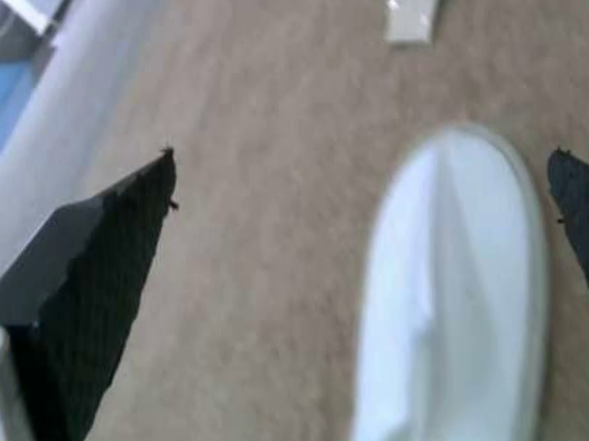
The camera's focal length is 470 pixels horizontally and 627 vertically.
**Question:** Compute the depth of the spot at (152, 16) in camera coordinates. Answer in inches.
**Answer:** around 45.7 in

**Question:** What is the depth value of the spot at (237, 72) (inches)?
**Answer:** around 23.4 in

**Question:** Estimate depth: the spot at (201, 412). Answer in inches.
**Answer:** around 14.8 in

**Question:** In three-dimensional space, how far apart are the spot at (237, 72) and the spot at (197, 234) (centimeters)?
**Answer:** around 18.4 cm

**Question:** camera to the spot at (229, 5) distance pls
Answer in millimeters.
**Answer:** around 740 mm

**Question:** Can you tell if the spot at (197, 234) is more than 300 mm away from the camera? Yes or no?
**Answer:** yes

